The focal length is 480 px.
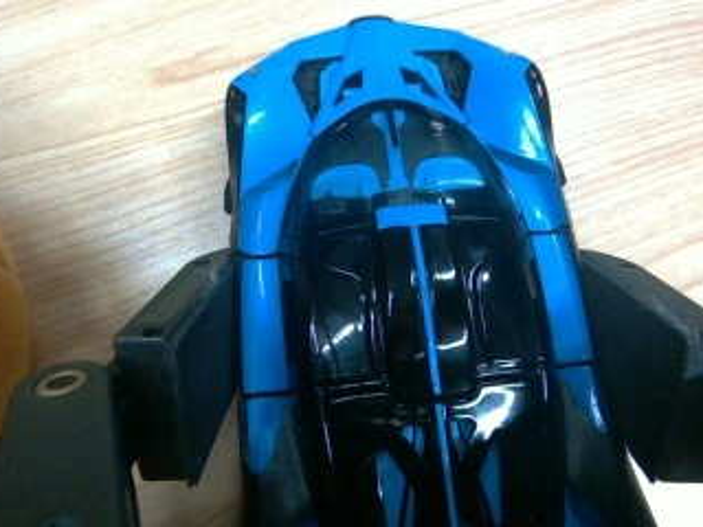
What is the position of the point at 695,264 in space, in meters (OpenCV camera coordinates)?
(0.083, 0.000, 0.112)

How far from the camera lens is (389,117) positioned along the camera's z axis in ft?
0.288

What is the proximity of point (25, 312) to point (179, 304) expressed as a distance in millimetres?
37

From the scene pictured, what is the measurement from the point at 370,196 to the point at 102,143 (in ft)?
0.262

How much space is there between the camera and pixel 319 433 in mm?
75

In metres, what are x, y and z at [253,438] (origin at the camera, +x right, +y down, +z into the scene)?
(-0.016, 0.028, 0.076)

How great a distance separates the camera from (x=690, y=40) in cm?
13.2

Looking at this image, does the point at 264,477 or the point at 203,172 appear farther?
the point at 203,172

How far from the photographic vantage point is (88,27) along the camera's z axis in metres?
0.134

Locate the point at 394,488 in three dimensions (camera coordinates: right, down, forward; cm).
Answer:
(0.7, 3.4, 7.3)

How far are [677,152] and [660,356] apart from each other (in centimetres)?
8.0

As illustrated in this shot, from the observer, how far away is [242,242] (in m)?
0.085

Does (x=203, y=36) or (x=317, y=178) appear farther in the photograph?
(x=203, y=36)

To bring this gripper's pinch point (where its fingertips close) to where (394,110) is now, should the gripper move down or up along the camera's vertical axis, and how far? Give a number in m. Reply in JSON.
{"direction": "up", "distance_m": 0.036}

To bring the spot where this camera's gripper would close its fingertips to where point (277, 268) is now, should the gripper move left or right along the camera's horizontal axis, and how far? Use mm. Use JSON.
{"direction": "left", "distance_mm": 25}

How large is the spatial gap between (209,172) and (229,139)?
0.100 feet

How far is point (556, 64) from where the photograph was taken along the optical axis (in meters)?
0.130

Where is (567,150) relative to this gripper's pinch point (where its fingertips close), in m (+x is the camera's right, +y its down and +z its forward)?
(0.044, -0.037, 0.008)

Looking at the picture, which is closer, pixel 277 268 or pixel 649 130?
pixel 277 268

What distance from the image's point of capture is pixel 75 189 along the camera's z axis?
119mm

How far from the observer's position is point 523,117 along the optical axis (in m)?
0.087

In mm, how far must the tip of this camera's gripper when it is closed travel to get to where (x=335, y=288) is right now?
36

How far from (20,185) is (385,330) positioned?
102mm

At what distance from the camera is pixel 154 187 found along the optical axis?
4.70 inches

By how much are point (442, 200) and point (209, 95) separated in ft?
0.253
